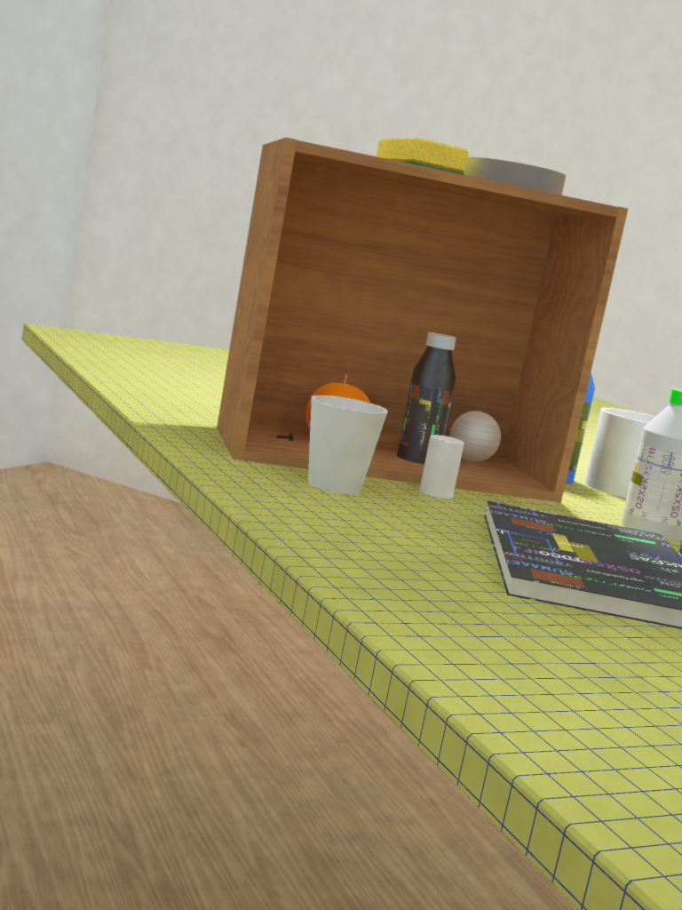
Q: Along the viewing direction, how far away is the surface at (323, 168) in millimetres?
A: 1155 mm
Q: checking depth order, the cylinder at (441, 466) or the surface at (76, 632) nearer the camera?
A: the cylinder at (441, 466)
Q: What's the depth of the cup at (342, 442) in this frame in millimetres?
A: 974 mm
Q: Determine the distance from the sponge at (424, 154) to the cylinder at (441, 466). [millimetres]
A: 308 mm
